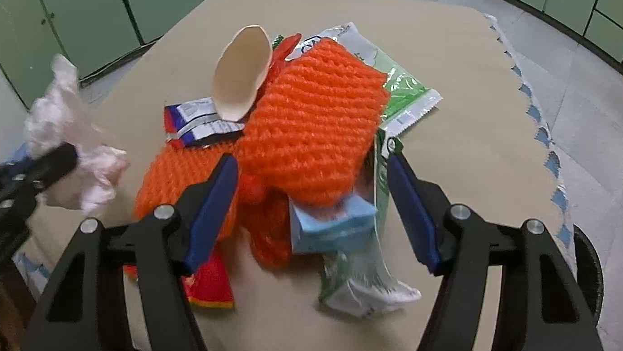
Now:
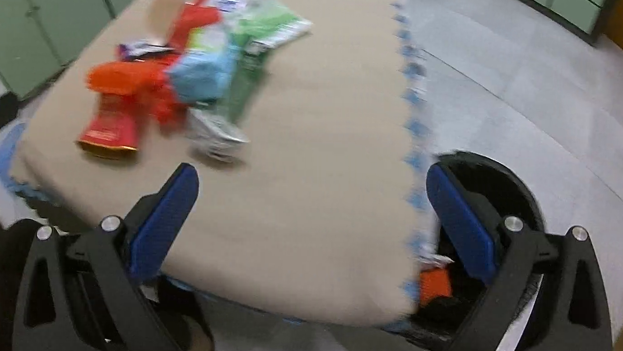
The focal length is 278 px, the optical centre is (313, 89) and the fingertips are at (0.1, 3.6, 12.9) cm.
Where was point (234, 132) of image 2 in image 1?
[392, 289]
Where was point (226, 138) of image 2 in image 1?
[384, 300]
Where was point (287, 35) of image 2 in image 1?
[416, 116]
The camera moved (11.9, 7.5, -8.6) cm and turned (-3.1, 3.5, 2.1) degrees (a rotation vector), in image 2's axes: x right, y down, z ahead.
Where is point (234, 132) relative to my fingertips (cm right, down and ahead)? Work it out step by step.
Match in image 1: (392, 289)
Lens distortion: too large to triangulate
Depth by eye ≈ 22.1 cm
Right of the camera ≈ -6.6 cm
Down from the camera ≈ 3.6 cm
From the fingertips = (right, down, depth) - fingertips = (-6.6, 3.6, 22.1) - (0.1, 3.6, 12.9) = (-6.7, 0.0, 9.2) cm
Would the fingertips close on that exact spot? no
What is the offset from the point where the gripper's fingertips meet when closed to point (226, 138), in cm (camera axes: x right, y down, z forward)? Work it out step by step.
Match in image 1: (384, 300)
Lens distortion: too large to triangulate
Depth by eye ≈ 21.1 cm
Right of the camera ≈ -6.9 cm
Down from the camera ≈ 3.9 cm
From the fingertips = (right, down, depth) - fingertips = (-6.9, 3.9, 21.1) - (0.1, 3.6, 12.9) = (-7.0, 0.3, 8.2) cm
Would the fingertips close on that exact spot? no
